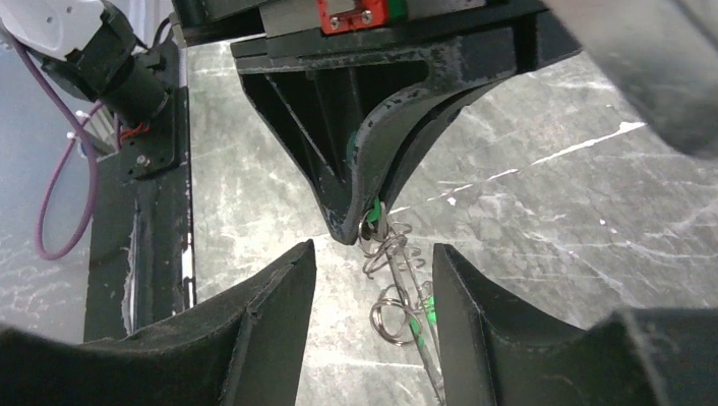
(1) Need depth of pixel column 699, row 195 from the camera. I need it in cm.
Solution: 31.9 cm
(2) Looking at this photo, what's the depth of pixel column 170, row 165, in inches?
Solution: 19.6 in
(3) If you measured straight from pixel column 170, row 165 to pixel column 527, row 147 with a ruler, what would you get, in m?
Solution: 0.374 m
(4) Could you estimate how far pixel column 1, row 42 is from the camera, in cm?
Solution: 73.0 cm
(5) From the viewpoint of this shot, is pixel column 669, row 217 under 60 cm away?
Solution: yes
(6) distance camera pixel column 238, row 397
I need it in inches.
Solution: 3.0 in
